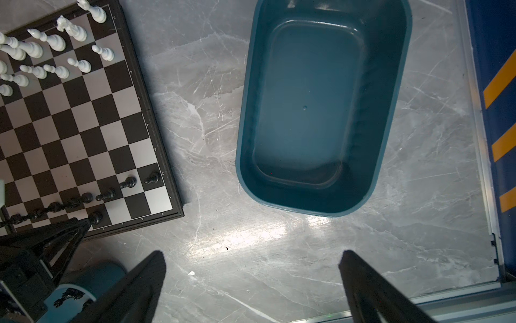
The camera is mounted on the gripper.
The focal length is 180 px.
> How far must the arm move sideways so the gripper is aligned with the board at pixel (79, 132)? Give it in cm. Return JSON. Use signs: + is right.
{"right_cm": -26.1}
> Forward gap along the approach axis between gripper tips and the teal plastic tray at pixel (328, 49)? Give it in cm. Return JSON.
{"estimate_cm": 22.4}
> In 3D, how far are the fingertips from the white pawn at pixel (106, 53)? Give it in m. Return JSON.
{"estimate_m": 0.315}
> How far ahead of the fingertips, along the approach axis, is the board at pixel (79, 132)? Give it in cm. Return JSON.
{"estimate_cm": 20.4}
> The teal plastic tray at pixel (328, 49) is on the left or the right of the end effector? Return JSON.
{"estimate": "right"}
